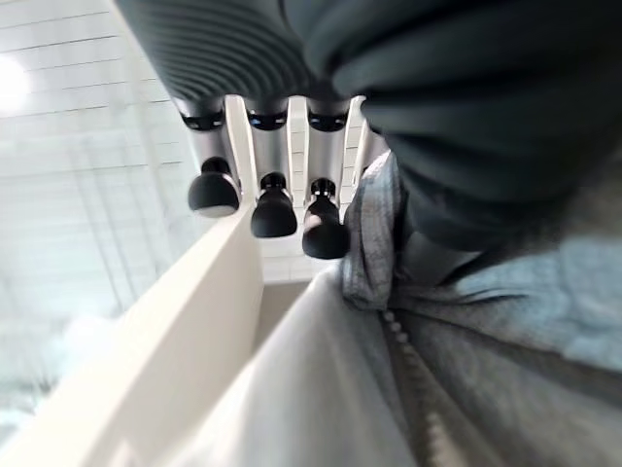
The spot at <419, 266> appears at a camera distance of 8 centimeters.
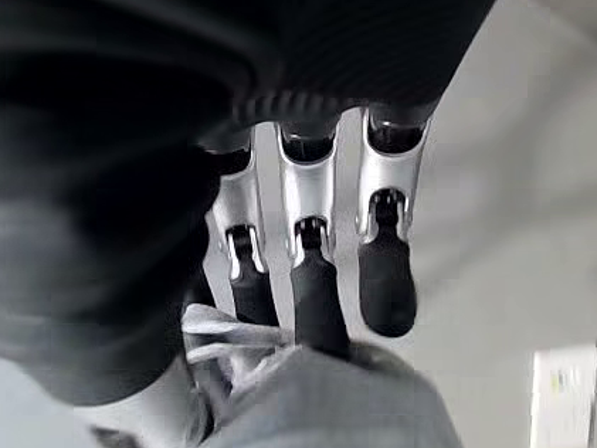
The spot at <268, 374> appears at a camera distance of 11 centimeters.
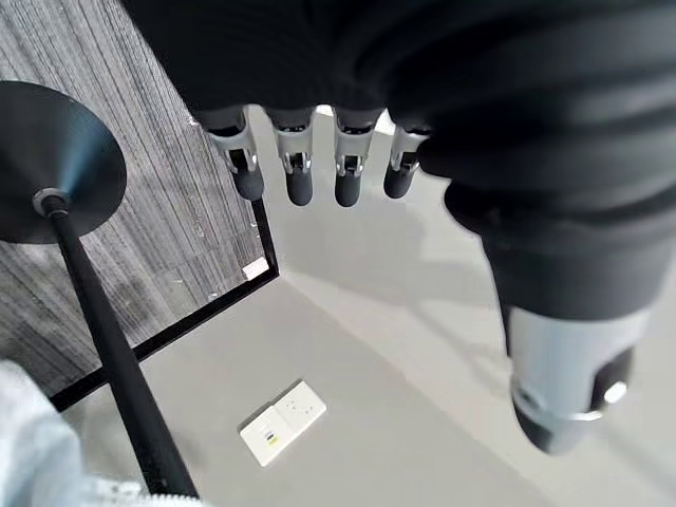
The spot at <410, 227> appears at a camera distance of 46 centimeters.
